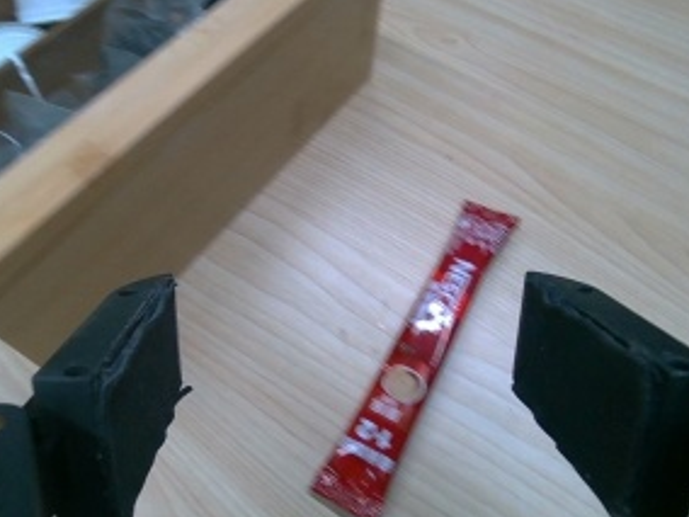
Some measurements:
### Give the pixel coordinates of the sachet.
x=416, y=355

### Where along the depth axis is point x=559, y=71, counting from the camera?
Point x=559, y=71 sits about 12.7 in away.

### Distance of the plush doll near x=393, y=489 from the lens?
I can't see the plush doll here.

